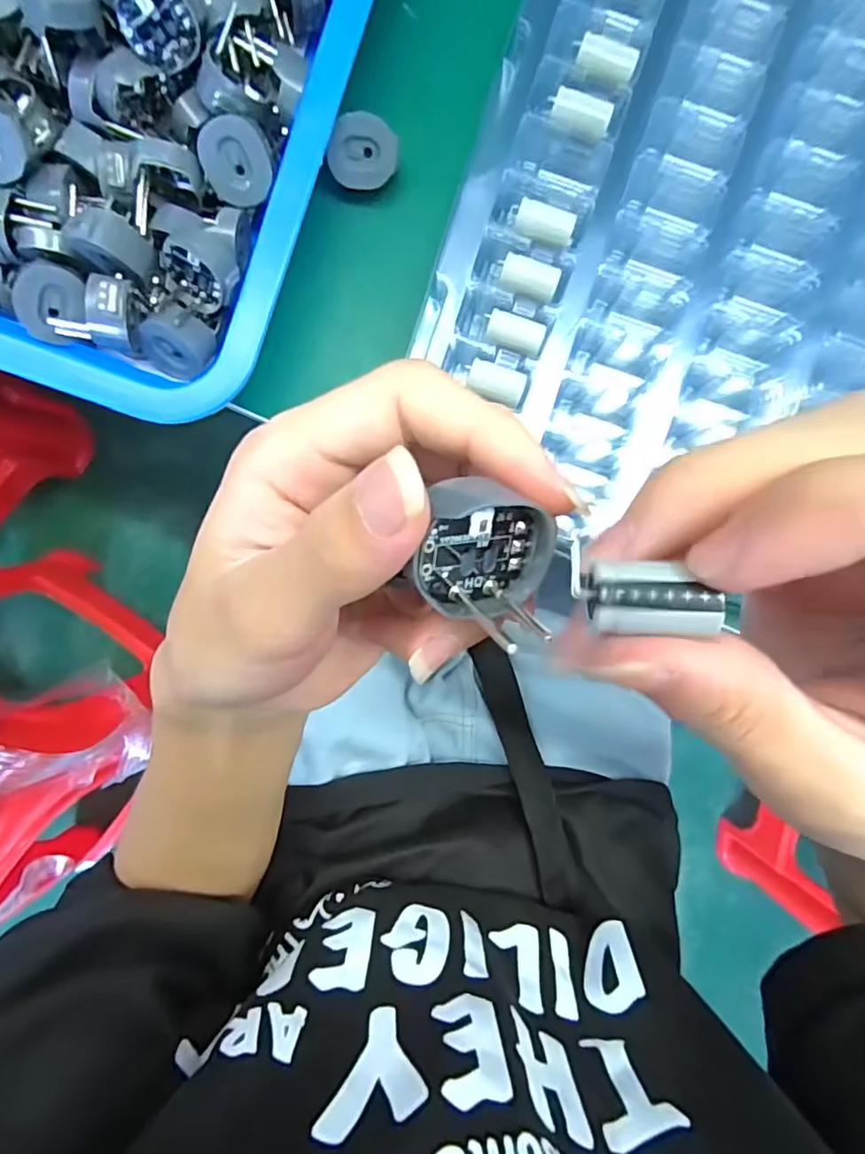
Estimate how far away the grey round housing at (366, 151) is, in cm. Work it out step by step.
Endpoints: (363, 111), (363, 193)
Physical size: about 3.4 cm
Size in the image = 193 - 111 = 82 px
Focal length: about 570 px
Depth = focal length * physical size / size in the image = 570 * 3.4 / 82 = 23.6 cm
